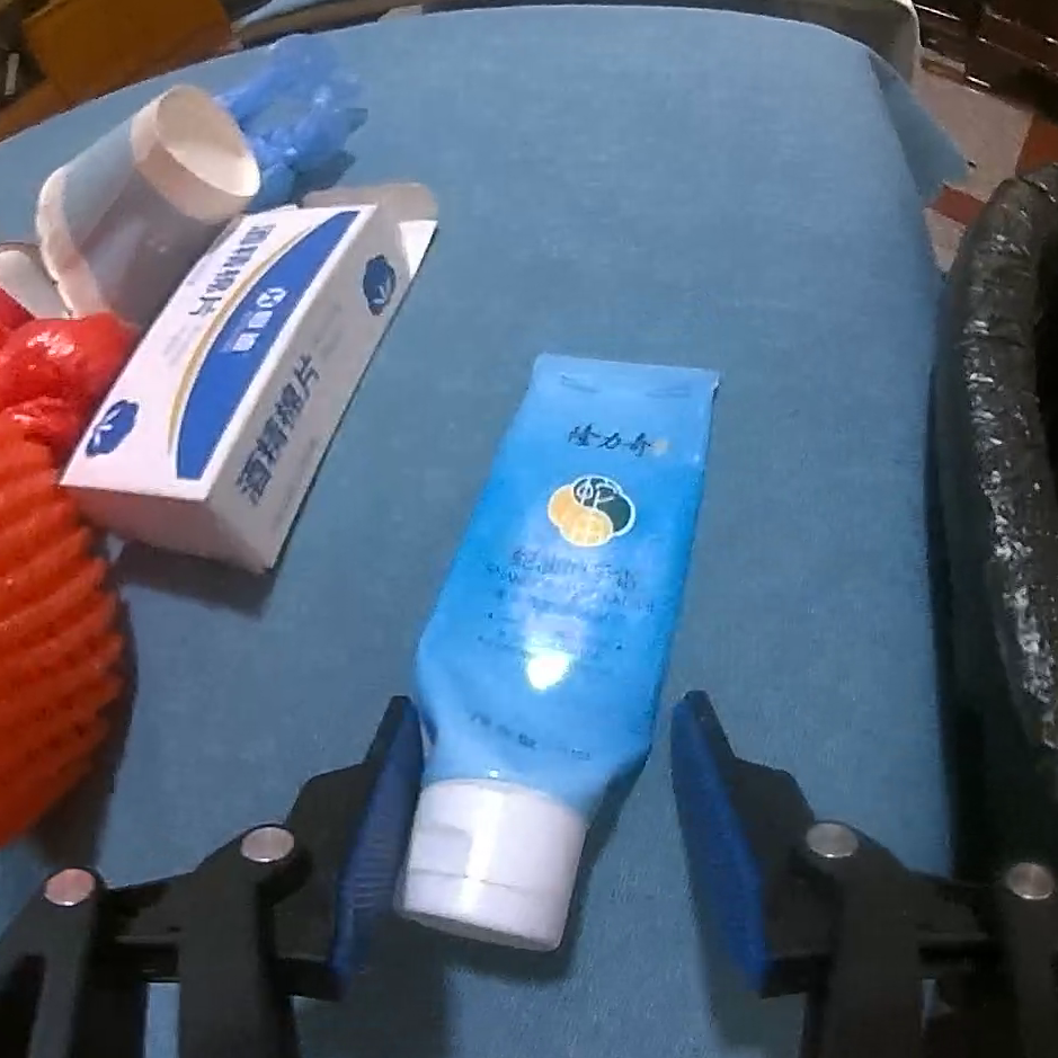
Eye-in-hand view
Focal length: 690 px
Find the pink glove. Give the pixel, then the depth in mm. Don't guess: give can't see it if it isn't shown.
can't see it
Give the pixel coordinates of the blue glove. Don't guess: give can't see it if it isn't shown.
[305, 103]
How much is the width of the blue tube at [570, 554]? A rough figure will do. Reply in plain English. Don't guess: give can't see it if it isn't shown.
The span of the blue tube at [570, 554] from edge to edge is 44 millimetres.
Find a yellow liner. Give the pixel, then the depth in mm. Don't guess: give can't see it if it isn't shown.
can't see it
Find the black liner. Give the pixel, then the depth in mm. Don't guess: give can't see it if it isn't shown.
[997, 441], 111 millimetres
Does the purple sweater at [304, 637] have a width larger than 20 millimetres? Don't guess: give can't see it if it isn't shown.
can't see it
